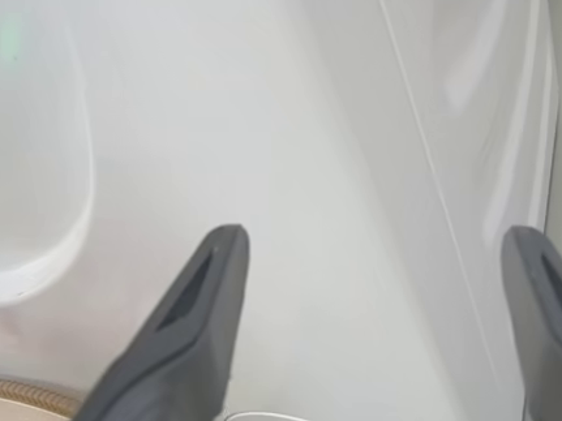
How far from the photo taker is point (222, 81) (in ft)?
0.573

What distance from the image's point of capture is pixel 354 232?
0.672ft

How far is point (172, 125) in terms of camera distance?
7.74 inches

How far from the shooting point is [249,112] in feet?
0.592

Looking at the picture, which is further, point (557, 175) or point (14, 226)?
point (557, 175)

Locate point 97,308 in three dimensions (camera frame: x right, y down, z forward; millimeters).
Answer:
(-86, 45, 318)

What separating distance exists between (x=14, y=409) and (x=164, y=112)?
0.337 meters

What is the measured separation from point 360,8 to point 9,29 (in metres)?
0.120

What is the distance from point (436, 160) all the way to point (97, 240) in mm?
139

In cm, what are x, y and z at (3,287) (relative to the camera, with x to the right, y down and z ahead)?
(-14.5, 3.9, 36.0)

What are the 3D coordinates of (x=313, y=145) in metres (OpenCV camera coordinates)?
(0.009, -0.018, 0.181)

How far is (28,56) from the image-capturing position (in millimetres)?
224

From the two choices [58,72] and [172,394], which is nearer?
[172,394]

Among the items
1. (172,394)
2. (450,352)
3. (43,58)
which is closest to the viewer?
(172,394)

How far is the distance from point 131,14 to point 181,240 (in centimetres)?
9.9

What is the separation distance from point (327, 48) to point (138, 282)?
155 millimetres

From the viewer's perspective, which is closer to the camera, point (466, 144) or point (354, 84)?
point (354, 84)

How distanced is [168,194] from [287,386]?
12.9 centimetres

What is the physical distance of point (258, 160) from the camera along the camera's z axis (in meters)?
0.194

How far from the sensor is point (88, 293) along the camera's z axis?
0.308m

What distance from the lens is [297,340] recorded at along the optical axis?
0.272 metres

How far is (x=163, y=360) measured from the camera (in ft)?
0.257

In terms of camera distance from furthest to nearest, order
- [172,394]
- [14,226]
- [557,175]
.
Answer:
1. [557,175]
2. [14,226]
3. [172,394]
